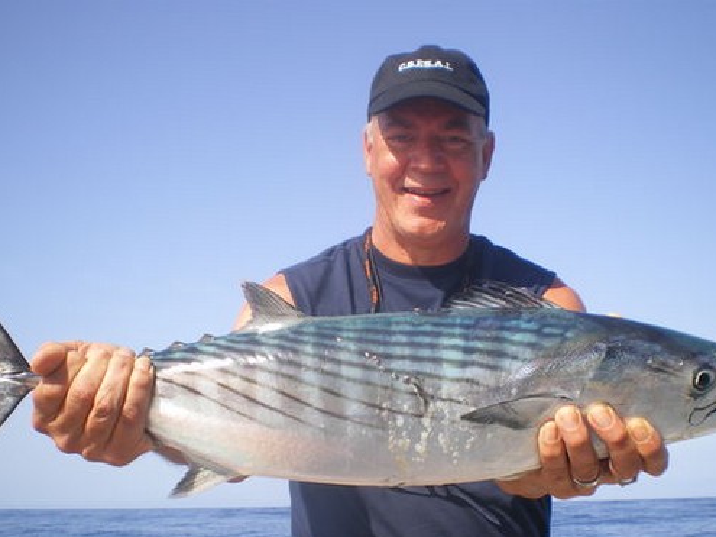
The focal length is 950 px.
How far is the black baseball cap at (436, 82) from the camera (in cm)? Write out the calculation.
Endpoints: (369, 89), (489, 94)
True size ≈ 15.8 cm
Size in pixels = √((489 - 369)² + (94 - 89)²) = 120 px
Distance = focal length × true size / size in pixels = 950 × 15.8 / 120 = 125.1 cm
